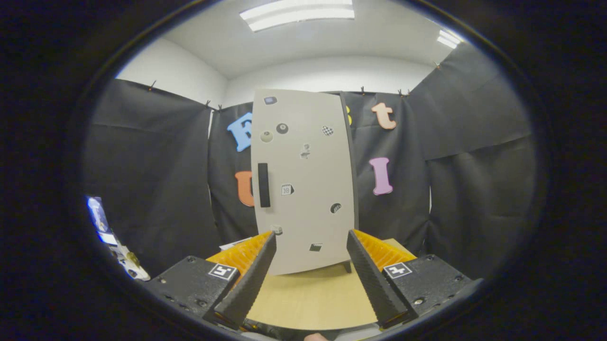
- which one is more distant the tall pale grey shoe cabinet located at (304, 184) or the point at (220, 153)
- the point at (220, 153)
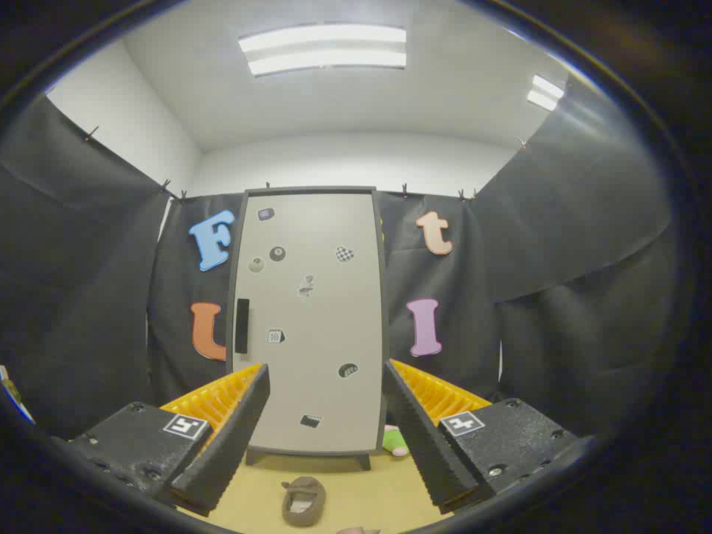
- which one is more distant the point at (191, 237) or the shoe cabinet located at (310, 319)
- the point at (191, 237)
